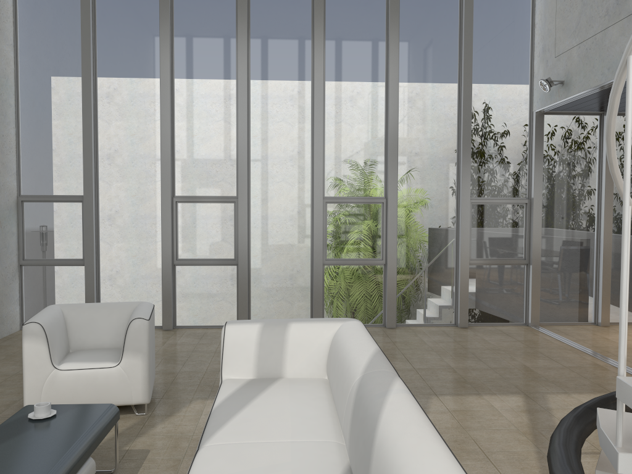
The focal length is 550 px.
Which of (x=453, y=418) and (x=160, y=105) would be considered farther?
(x=160, y=105)

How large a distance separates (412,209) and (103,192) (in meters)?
3.80

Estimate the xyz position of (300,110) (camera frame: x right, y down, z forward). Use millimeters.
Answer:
(-186, -1549, 6716)

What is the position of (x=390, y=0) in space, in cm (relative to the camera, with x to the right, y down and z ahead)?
(90, -285, 660)

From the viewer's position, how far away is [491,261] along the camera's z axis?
6.90m

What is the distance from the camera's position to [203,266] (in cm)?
674

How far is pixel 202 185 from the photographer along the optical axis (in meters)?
6.69

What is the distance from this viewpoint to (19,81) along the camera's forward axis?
6514 mm

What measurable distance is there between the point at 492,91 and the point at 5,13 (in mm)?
5834

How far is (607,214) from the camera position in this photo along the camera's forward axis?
688 centimetres

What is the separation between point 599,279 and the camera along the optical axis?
22.9ft

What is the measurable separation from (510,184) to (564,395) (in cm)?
325

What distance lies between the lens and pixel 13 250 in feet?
21.1

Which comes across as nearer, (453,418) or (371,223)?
(453,418)

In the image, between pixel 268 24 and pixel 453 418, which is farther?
pixel 268 24

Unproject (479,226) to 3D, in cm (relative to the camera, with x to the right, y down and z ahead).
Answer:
(207, -14, 691)

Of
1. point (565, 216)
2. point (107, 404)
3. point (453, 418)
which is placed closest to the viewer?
point (107, 404)

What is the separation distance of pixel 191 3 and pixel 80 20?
1322mm

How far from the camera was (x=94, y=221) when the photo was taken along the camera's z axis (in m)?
6.55

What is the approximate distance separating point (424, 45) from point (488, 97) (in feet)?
3.34

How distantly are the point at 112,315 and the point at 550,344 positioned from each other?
4.52 m

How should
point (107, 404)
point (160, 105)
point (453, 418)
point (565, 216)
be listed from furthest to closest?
1. point (565, 216)
2. point (160, 105)
3. point (453, 418)
4. point (107, 404)

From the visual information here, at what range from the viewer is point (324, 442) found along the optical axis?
2.52m
